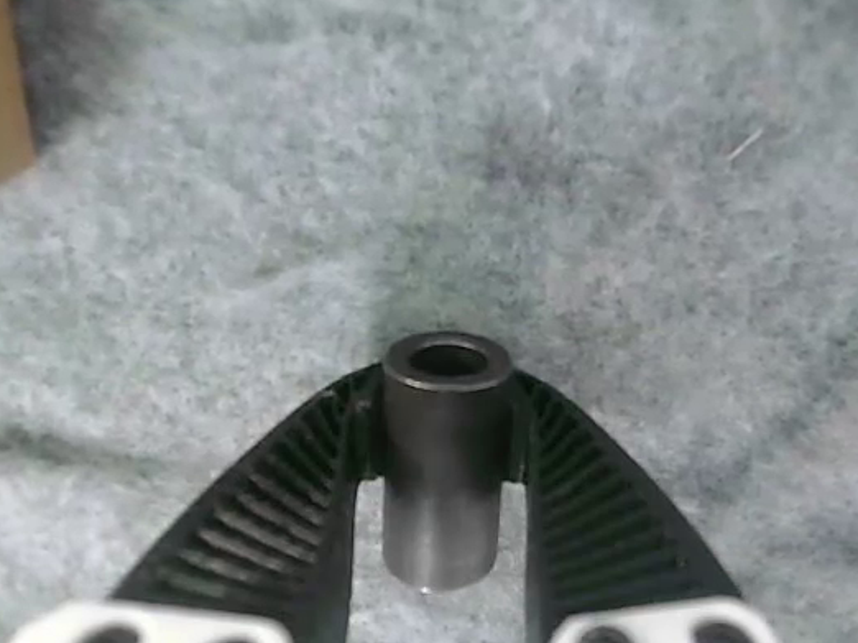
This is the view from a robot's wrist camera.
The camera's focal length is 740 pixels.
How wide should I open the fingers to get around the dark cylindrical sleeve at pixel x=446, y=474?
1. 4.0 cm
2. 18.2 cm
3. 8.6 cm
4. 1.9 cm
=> 4.
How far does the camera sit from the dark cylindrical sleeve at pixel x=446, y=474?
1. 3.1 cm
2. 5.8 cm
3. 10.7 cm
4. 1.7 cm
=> 3.
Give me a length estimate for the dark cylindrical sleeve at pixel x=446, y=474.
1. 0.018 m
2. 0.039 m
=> 2.
